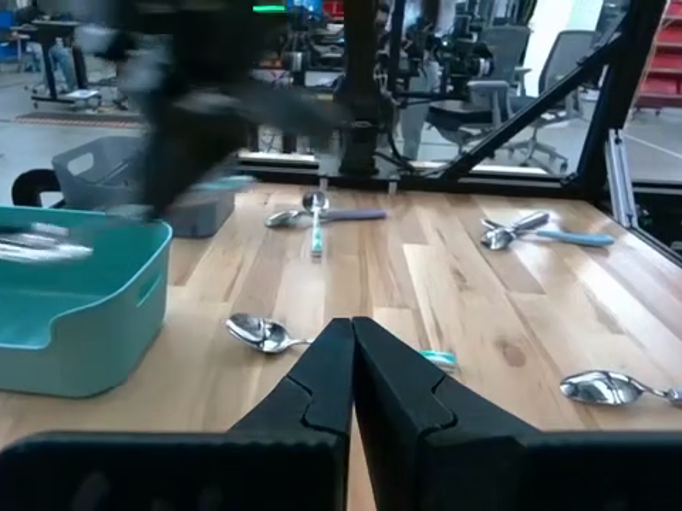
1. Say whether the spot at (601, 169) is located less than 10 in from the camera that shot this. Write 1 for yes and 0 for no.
0
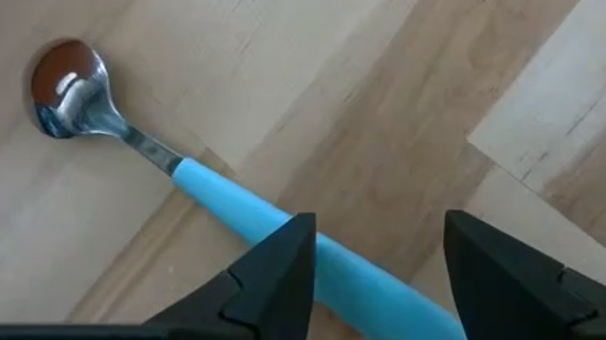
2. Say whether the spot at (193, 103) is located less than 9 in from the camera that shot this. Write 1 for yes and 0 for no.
1
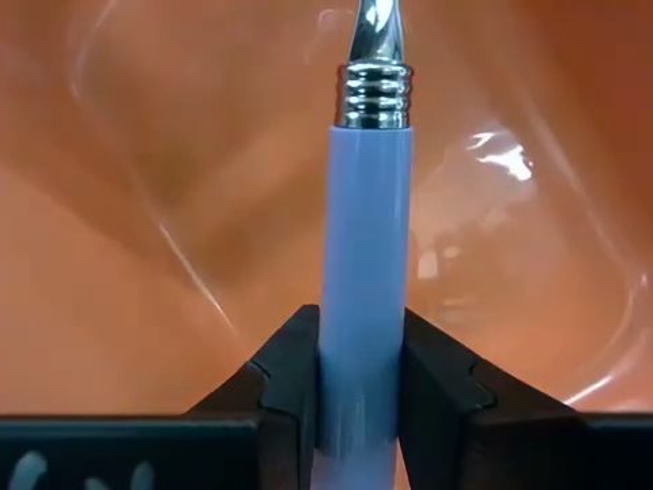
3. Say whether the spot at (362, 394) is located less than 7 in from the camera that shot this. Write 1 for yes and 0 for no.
1
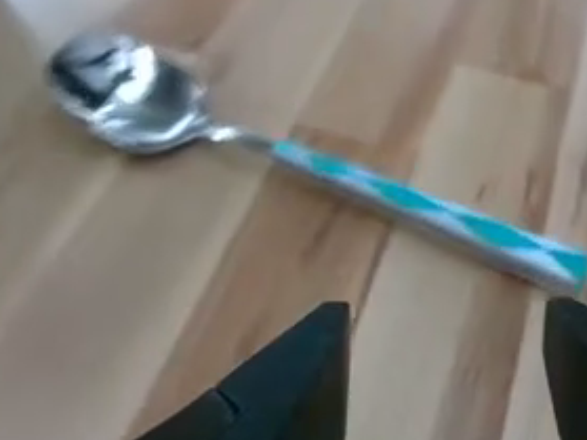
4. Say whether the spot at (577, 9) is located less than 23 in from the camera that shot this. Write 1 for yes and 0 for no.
1
